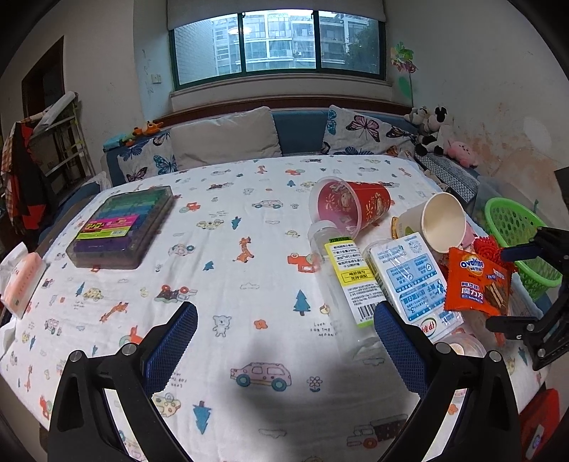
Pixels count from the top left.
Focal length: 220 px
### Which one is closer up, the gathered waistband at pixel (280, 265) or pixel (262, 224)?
I don't see any gathered waistband in this image.

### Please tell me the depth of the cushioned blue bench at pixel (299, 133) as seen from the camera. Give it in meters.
1.178 m

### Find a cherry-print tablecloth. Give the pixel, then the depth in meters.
No cherry-print tablecloth in view, so I can't say.

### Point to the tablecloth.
(228, 249)

